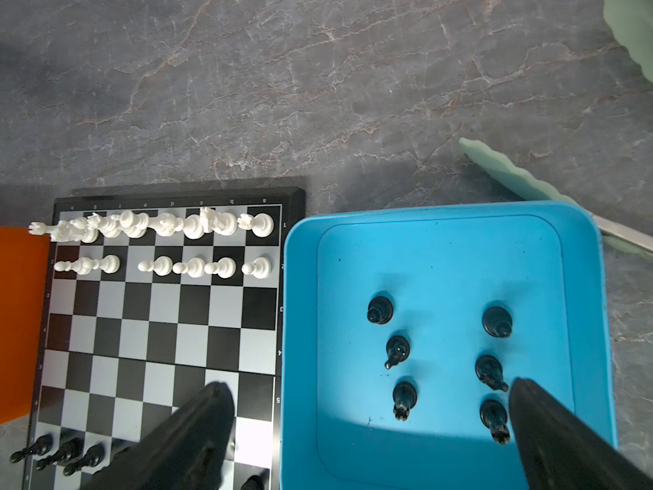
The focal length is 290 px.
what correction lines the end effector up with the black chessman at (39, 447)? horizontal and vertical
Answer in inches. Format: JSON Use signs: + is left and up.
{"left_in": 11.9, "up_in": -7.9}

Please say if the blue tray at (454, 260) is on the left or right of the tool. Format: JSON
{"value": "right"}

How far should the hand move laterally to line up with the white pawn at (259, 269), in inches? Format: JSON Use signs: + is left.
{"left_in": 3.3}

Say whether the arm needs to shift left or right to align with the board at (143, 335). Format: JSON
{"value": "left"}

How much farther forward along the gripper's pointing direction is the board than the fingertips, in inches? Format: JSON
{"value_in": 5.2}

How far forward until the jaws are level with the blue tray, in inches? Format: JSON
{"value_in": 4.8}

